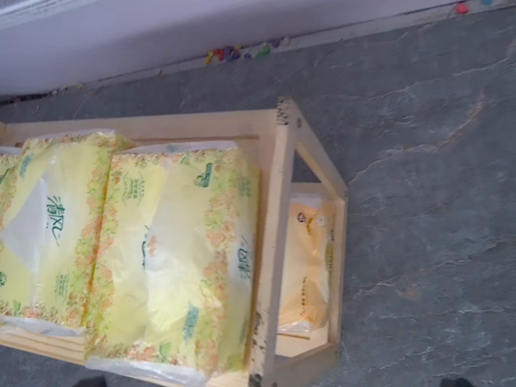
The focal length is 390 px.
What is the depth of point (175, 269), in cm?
21.7
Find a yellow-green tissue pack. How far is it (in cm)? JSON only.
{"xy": [174, 254], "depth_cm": 21.9}
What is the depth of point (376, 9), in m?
0.468
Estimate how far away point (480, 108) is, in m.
0.436
